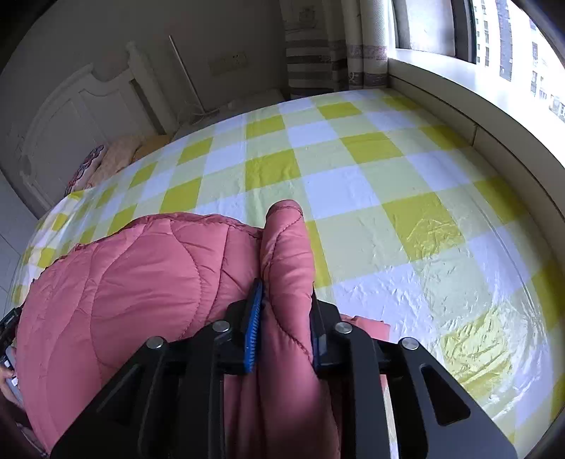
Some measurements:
How far apart, point to point, are point (x=413, y=259) and the glossy sheet at (x=353, y=169)? Round it.
10 centimeters
Which is at a greater distance from the camera, point (x=131, y=179) or the glossy sheet at (x=353, y=169)?
Point (x=131, y=179)
Tell me the distance between the camera and point (x=264, y=341). Round it.
8 centimeters
Please report the distance between the lens and point (x=343, y=73). Round it.
43 centimeters
What's the distance to point (x=413, y=259) from the camera position? Round it.
13 centimeters
